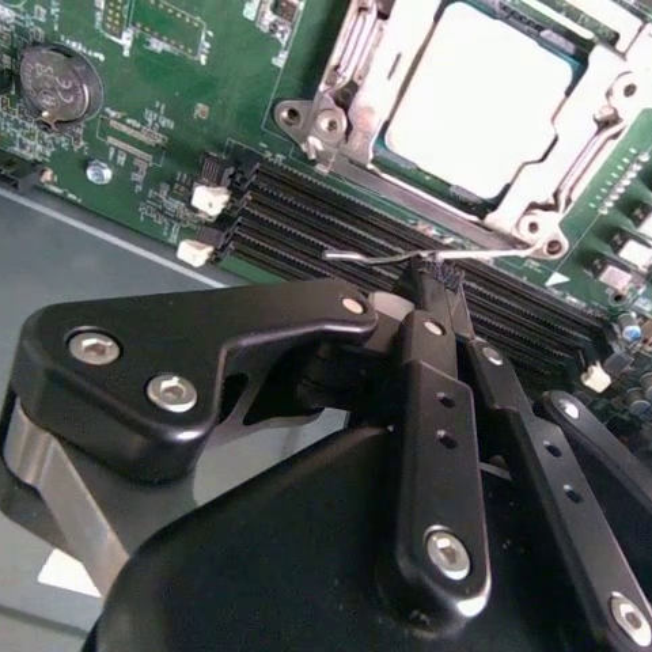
### Planning a pinch grasp: is the coin battery narrower than the 4 cm finger gap?
[A] No
[B] Yes
B

### How far from the camera would you say the coin battery is?
[A] 3.1 cm
[B] 5.3 cm
[C] 15.7 cm
[D] 9.1 cm
C

### Camera distance of the cpu cover?
[A] 14.9 cm
[B] 8.1 cm
A

